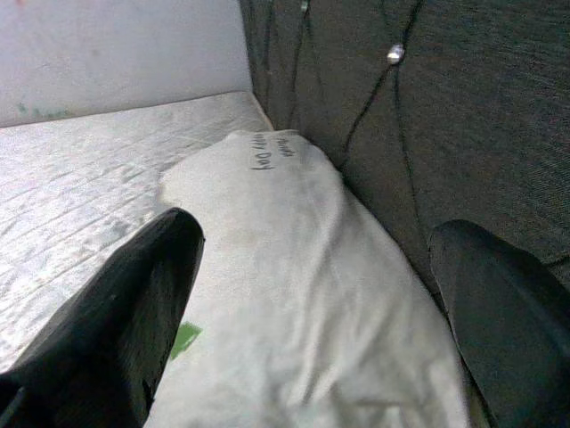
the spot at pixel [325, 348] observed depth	310 mm
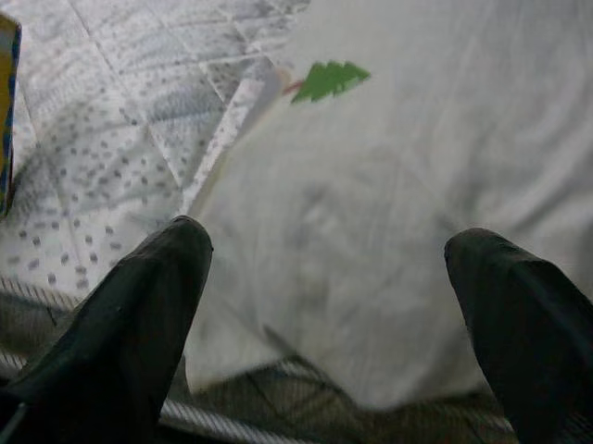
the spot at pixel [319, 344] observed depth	213 mm
